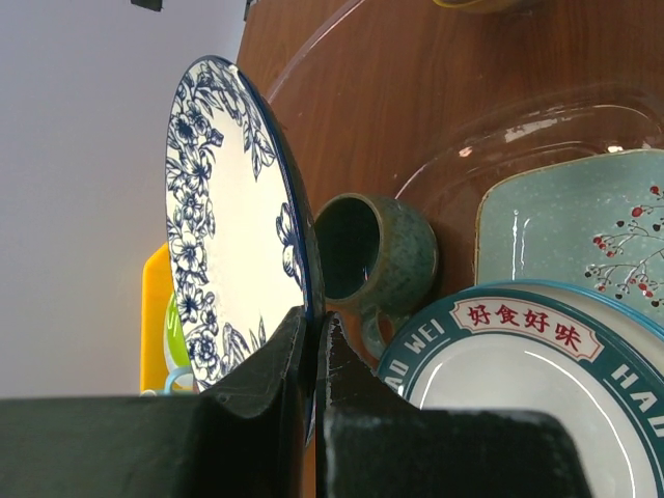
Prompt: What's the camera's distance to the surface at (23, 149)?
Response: Approximately 56.1 centimetres.

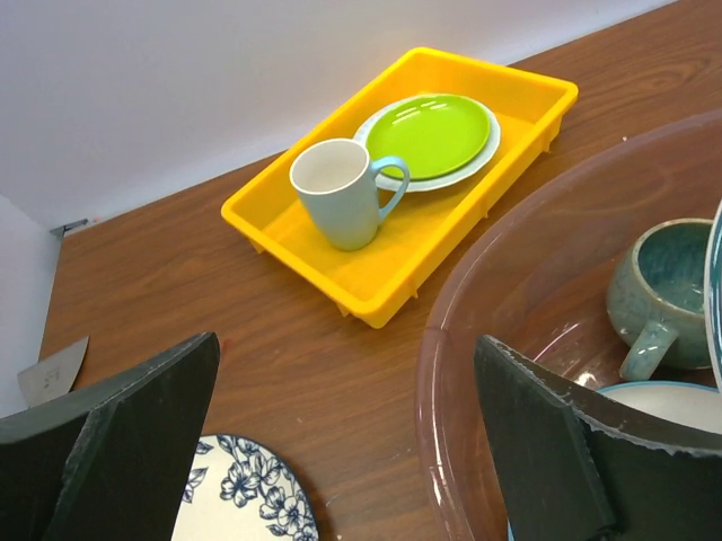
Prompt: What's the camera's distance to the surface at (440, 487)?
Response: Approximately 20.6 centimetres.

